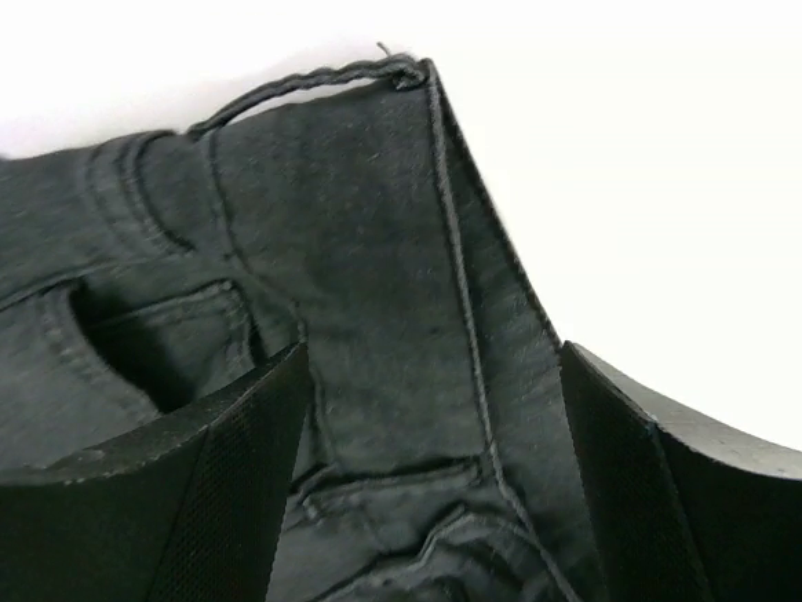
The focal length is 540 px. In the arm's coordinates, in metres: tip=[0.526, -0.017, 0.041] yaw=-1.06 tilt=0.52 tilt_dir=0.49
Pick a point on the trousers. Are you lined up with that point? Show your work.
Trousers: at (170, 258)
Going straight down, the gripper lands at: (431, 337)
Error right in the image: about -0.069 m
Error up in the image: about 0.027 m
Image right, in the arm's axes = (cos(yaw), sin(yaw)) = (cos(-1.06), sin(-1.06)) = (0.489, -0.872)
Image up, in the arm's axes = (-sin(yaw), cos(yaw)) = (0.872, 0.489)
Move = error right * image right + error up * image up = -0.069 * (0.489, -0.872) + 0.027 * (0.872, 0.489) = (-0.010, 0.073) m
New position = tip + move = (0.526, -0.017) + (-0.010, 0.073) = (0.516, 0.056) m
Length of the move = sqrt((-0.010)^2 + 0.073^2) = 0.074 m
Lined up (within 0.02 m)? 0.074 >= 0.02, so no
